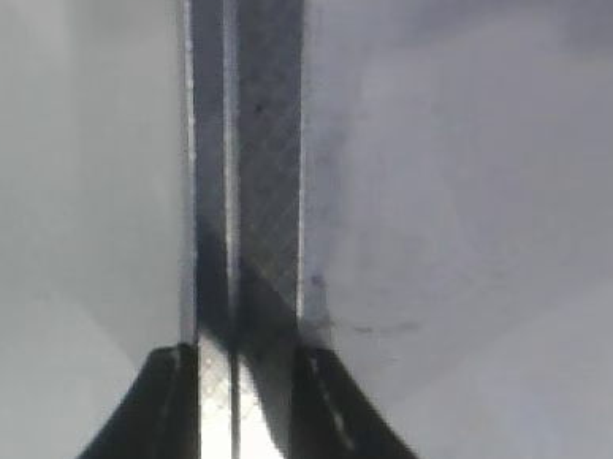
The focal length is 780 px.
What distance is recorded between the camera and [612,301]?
0.410 feet

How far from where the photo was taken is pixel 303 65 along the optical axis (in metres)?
0.104

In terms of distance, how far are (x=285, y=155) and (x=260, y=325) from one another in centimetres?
2.6

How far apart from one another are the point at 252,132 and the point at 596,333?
6.3 centimetres

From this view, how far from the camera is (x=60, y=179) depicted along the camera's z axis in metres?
0.109

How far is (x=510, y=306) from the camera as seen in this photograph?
0.123 metres

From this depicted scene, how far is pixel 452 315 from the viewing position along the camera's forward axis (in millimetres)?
122

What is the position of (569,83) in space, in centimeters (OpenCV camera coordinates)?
(3.6, -2.0, 11.1)

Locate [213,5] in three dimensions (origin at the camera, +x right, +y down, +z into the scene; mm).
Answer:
(-12, -29, 99)

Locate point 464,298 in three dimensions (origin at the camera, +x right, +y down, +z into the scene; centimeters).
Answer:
(2.4, 1.0, 12.1)

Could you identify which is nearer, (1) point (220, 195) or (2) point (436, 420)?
(1) point (220, 195)

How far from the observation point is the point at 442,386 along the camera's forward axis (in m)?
0.127

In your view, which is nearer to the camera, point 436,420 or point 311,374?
point 311,374

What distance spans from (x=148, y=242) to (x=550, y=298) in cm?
6.1

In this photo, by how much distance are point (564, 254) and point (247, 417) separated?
0.054 meters

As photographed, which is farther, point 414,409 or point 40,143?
point 414,409

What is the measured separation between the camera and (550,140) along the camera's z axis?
0.114 m

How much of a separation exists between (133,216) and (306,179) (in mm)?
26

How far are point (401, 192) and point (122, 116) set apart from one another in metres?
0.041

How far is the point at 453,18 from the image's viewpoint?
0.344ft

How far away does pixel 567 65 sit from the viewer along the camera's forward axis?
11.0 centimetres
